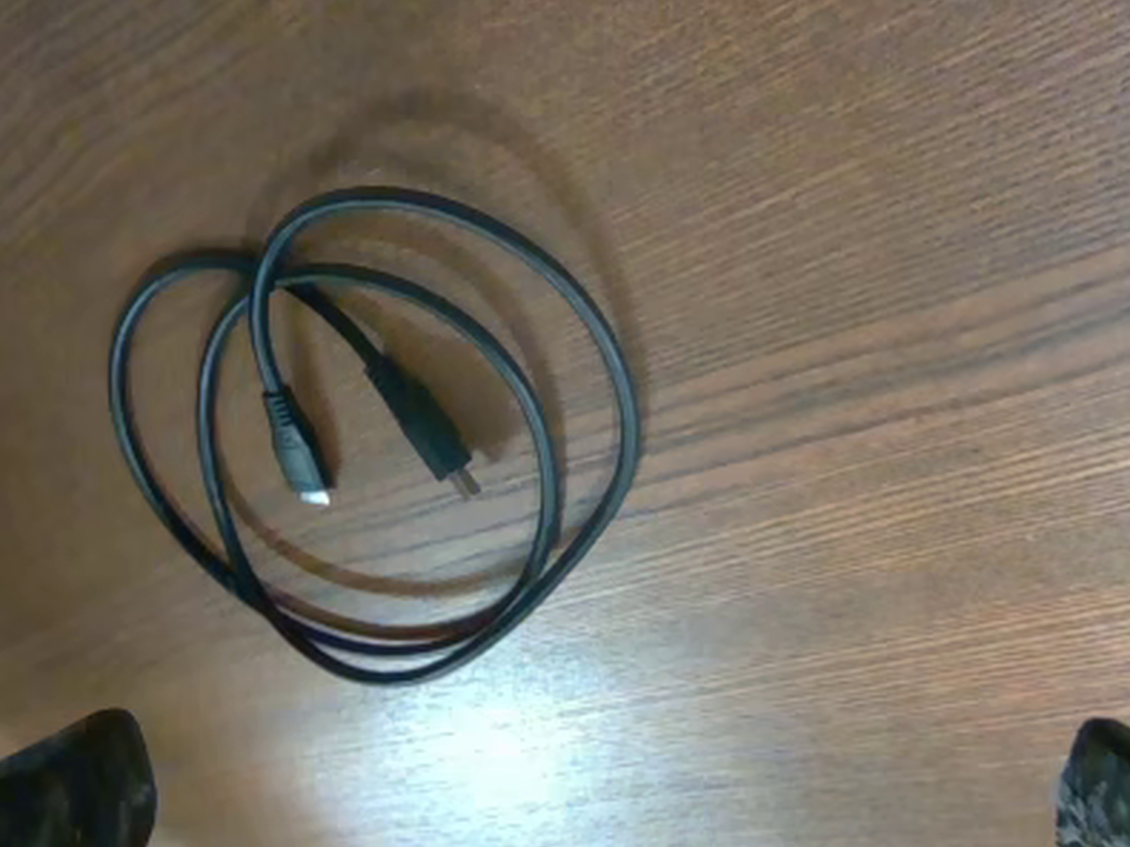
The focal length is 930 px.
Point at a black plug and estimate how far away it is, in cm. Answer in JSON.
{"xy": [430, 430], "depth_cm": 28.6}
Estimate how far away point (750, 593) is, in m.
0.286
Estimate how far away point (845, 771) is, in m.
0.305
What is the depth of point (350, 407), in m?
0.307
